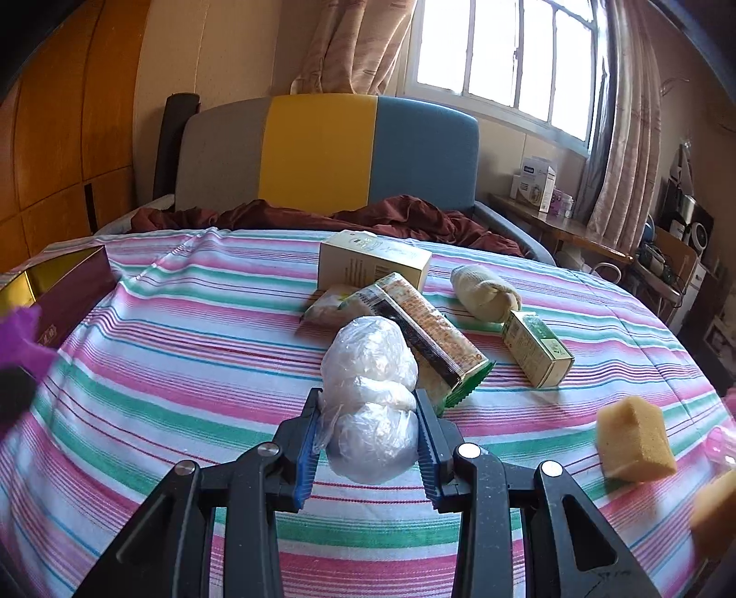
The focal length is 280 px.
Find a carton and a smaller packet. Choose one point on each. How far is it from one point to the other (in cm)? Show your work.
Carton: at (372, 267), depth ~ 24.6 cm
Smaller packet: at (329, 310), depth ~ 21.7 cm
Difference across the image ~ 5.2 cm
Depth difference = 24.6 - 21.7 = 2.9 cm
Total distance = sqrt(difference across the image**2 + depth difference**2) = sqrt(5.2**2 + 2.9**2) = 6.0 cm
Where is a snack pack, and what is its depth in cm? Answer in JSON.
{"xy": [427, 335], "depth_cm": 18.2}
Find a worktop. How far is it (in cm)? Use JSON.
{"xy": [193, 331], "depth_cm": 19.8}
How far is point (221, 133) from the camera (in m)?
0.761
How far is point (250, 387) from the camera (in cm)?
16.5
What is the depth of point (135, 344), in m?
0.171
